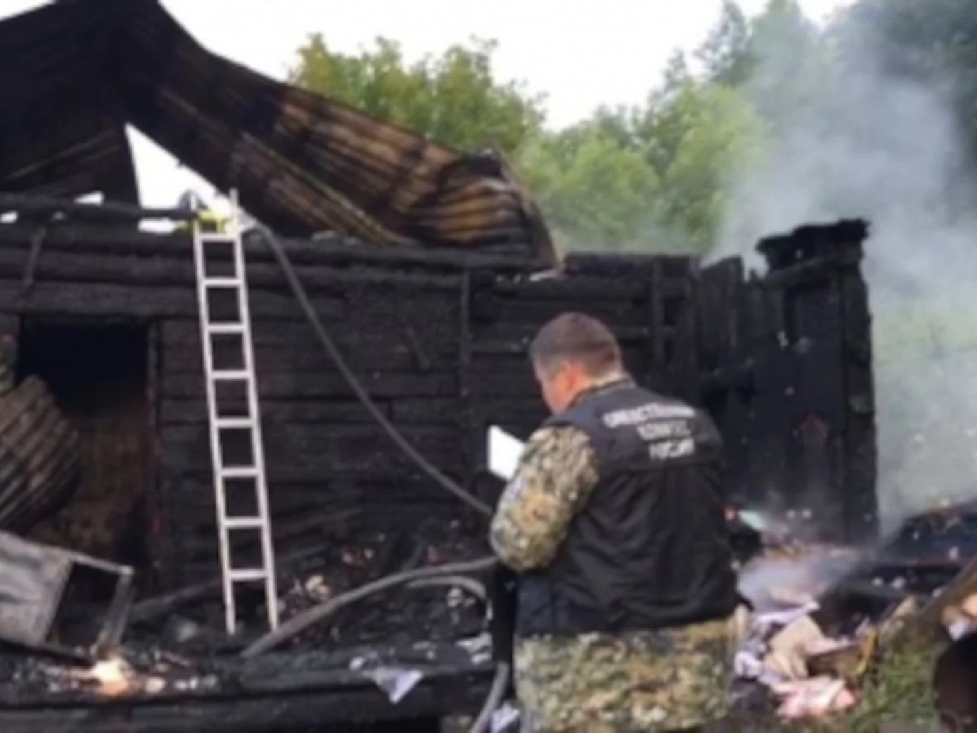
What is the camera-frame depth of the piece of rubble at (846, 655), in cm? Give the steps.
Opposite edges: (808, 669), (876, 639)
True size across the view ≈ 39.0 cm
Size in the image = √((876 − 808)² + (669 − 639)²) = 74 px
Focal length ≈ 1480 px
Depth = focal length × true size ÷ size in the image = 1480 × 39.0 ÷ 74 = 780.0 cm
